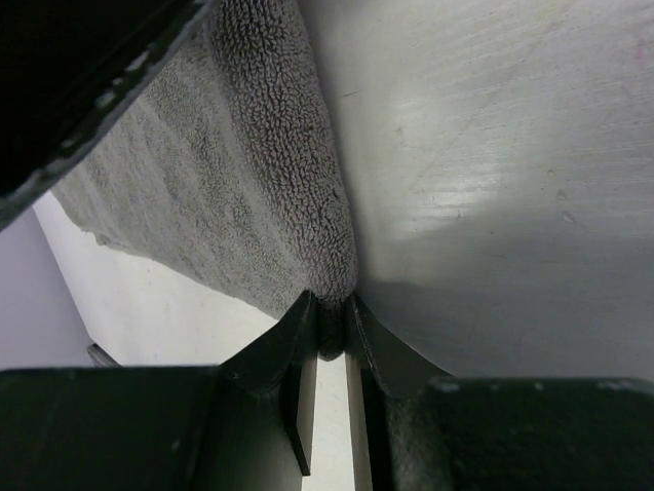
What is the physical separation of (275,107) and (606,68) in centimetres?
8.3

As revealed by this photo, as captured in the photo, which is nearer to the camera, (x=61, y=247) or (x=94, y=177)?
(x=94, y=177)

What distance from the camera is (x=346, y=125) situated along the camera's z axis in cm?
12.7

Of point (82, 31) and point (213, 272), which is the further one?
point (213, 272)

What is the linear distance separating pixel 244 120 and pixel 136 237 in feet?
0.541

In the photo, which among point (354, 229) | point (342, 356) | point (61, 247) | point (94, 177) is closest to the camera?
point (354, 229)

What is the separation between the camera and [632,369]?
0.295ft

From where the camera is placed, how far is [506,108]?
91 mm

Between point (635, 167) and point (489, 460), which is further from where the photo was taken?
point (635, 167)

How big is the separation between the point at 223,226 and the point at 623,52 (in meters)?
0.140

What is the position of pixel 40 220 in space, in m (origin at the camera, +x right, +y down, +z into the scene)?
(-0.459, -0.040, 0.650)

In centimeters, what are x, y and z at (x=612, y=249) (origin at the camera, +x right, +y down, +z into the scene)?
(6.2, 0.1, 8.5)

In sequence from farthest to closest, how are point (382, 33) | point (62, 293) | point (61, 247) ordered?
point (62, 293) → point (61, 247) → point (382, 33)

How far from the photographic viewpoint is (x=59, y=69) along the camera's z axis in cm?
6.1

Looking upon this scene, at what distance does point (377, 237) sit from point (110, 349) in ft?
2.005

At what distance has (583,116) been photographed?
81mm

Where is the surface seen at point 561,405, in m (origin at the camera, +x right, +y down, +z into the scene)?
(0.019, 0.013, 0.032)

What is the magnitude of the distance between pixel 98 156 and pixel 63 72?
20.9 centimetres

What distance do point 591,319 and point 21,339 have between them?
0.849 metres

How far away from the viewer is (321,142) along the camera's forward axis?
0.124m

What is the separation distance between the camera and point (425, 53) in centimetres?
10.1

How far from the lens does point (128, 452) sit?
0.030 m

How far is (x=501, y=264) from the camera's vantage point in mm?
105
